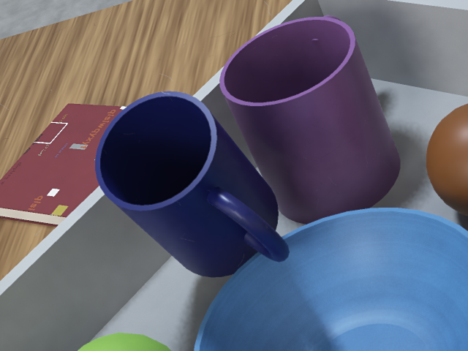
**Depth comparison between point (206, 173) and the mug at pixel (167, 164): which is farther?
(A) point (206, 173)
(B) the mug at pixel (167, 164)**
B

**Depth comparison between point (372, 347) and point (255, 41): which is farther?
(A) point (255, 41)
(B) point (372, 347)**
A

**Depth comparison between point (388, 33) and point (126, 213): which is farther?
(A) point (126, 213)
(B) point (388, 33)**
B

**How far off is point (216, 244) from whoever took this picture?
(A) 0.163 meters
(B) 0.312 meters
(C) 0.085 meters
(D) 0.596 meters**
D

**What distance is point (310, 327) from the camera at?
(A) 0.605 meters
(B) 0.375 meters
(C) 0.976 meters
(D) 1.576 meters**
A

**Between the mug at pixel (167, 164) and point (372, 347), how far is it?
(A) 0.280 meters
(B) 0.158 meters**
B

